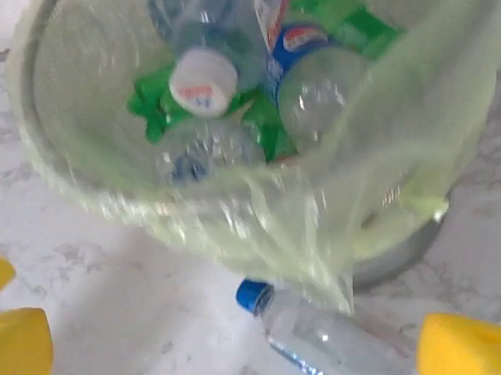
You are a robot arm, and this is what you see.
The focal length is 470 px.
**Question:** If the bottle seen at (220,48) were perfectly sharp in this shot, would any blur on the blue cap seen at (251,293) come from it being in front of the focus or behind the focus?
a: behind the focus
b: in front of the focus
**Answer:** a

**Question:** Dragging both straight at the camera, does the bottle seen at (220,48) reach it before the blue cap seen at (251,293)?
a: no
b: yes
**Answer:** b

